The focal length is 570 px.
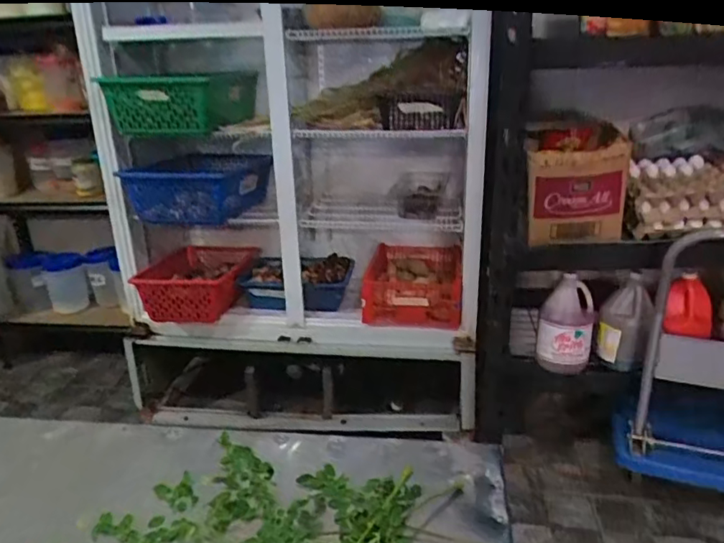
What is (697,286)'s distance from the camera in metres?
1.707

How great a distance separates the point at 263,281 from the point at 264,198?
1.095 ft

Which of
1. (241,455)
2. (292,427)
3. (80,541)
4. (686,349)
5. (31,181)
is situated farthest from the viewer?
(31,181)

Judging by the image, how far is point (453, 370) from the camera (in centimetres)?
199.4

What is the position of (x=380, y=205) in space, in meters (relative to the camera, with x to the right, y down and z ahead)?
(0.066, -0.236, 2.054)

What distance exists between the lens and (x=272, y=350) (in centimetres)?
208.6

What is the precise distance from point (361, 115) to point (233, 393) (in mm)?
1180

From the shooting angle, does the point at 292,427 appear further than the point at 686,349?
Yes

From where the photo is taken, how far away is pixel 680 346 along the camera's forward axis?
1.592 meters

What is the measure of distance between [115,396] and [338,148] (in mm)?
1419

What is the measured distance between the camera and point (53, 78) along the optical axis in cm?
216.1

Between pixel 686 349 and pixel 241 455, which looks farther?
pixel 686 349

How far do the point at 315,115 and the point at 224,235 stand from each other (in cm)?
69.3

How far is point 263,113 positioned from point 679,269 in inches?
52.20

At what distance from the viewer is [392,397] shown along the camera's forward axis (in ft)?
7.456

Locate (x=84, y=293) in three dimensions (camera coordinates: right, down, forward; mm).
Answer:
(-1275, 101, 2631)

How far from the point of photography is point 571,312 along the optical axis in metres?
1.707

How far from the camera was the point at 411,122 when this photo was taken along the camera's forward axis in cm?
166.7

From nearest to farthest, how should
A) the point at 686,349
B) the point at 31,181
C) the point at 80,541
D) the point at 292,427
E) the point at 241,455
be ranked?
the point at 80,541 < the point at 241,455 < the point at 686,349 < the point at 292,427 < the point at 31,181

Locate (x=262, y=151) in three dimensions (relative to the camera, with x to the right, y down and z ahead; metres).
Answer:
(-0.322, -0.389, 1.852)

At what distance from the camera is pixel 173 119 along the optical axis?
65.84 inches

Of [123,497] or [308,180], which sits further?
[308,180]

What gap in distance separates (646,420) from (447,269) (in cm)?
87.8
